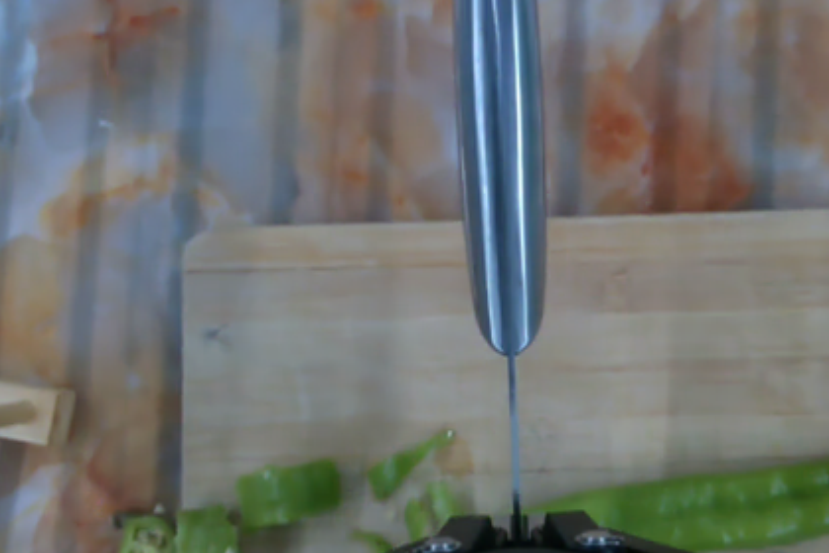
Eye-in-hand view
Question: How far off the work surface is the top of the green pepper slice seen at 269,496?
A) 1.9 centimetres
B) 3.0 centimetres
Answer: B

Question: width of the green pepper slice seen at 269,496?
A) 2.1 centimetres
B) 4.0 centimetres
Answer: A

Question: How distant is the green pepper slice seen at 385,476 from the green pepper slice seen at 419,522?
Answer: 2.2 centimetres

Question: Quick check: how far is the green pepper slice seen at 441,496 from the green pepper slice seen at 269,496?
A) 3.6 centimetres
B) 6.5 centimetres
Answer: B

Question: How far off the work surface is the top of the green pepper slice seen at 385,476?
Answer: 1.9 centimetres

